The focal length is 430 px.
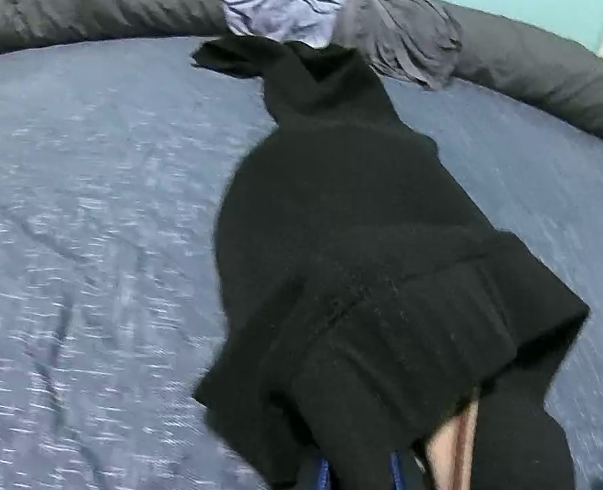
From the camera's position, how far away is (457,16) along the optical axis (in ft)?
2.611

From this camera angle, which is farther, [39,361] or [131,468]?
[39,361]

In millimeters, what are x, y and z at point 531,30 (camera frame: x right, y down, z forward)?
(538, -582, 861)

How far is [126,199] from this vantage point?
29.8cm

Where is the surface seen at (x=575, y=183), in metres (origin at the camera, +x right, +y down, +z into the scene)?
(0.426, -0.122, 0.571)

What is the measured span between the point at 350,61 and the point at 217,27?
0.391m

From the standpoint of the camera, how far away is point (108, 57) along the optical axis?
0.603 m

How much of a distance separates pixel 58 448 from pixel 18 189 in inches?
9.04

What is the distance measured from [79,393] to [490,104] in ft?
2.799

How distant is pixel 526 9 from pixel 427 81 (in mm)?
668

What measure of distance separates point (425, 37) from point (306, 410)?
2.784 feet

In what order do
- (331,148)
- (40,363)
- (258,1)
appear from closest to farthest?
(40,363) < (331,148) < (258,1)

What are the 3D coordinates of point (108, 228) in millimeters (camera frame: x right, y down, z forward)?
(-132, -17, 269)

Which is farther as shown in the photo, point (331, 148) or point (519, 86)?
point (519, 86)

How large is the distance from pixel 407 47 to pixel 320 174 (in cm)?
65.7

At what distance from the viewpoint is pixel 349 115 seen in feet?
1.447

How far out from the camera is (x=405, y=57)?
77.6cm

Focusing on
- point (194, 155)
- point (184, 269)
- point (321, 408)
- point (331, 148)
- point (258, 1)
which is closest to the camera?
point (321, 408)

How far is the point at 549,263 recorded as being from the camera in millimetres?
351

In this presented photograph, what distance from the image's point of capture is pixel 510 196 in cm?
44.6

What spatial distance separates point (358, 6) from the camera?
76.0 centimetres

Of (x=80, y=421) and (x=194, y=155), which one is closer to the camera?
(x=80, y=421)

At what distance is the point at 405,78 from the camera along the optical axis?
0.771 metres
